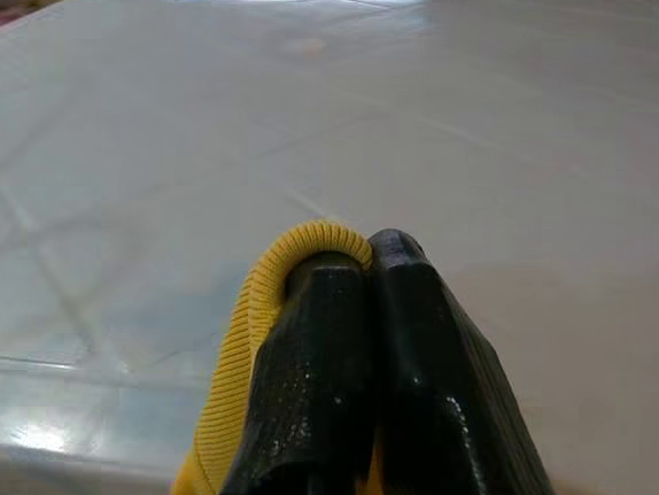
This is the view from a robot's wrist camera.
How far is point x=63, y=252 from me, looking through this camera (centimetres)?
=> roughly 19.7 cm
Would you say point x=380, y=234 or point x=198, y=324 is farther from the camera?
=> point x=198, y=324
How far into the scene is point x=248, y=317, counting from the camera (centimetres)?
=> roughly 8.7 cm
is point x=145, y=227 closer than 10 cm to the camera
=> no
